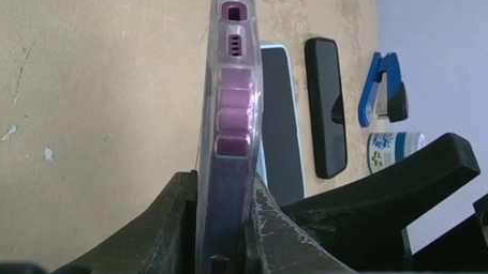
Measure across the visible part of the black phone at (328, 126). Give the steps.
Real size: about 14.8 cm
Endpoints: (320, 38), (333, 175)
Size in the image = sqrt((333 - 320)^2 + (175 - 38)^2) = 138 px
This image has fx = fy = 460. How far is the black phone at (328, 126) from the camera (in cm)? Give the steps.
Depth = focal length * real size / size in the image = 460 * 14.8 / 138 = 49.3 cm
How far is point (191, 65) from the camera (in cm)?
31.1
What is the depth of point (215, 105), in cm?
8.8
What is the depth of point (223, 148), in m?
0.09
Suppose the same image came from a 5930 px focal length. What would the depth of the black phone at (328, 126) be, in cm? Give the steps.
Depth = focal length * real size / size in the image = 5930 * 14.8 / 138 = 636.0 cm
